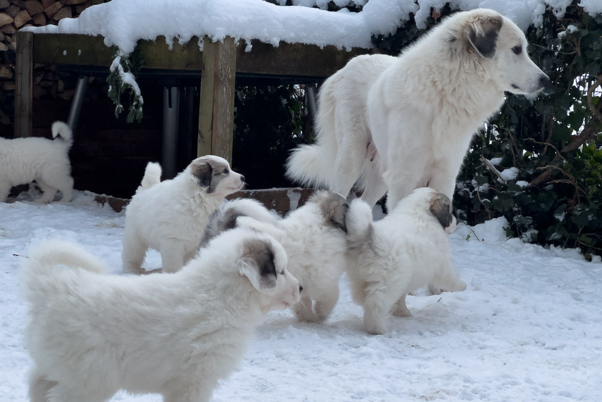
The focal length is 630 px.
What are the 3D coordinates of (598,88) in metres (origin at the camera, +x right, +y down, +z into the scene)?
(2.76, -1.05, 5.88)

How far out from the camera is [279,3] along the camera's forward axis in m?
7.92

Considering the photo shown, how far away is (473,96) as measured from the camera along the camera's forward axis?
4.23m

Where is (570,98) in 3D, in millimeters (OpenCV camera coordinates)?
(2380, -904, 5590)

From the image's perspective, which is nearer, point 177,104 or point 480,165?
point 480,165

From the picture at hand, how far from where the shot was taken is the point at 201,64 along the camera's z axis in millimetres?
5562

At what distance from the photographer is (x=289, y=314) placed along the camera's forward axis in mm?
3717

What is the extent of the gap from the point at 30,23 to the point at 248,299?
7.09 meters

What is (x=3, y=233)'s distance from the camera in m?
5.18

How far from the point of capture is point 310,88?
7.49 m

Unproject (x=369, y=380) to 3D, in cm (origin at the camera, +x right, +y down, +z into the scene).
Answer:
(30, 78, 278)

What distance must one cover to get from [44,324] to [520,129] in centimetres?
532

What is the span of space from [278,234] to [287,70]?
3092mm

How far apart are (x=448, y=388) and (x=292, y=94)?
6.79 metres

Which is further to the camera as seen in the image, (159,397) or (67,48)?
(67,48)

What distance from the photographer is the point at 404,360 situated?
3043mm

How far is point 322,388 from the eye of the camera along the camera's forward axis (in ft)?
8.70

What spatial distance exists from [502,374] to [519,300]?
143 cm

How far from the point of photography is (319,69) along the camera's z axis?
20.5ft

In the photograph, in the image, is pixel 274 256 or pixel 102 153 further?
pixel 102 153

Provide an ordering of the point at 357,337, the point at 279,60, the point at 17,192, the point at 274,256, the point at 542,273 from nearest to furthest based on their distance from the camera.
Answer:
the point at 274,256
the point at 357,337
the point at 542,273
the point at 279,60
the point at 17,192

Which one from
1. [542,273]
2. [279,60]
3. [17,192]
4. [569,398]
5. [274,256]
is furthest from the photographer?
[17,192]

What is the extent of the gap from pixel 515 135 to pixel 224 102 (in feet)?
9.35
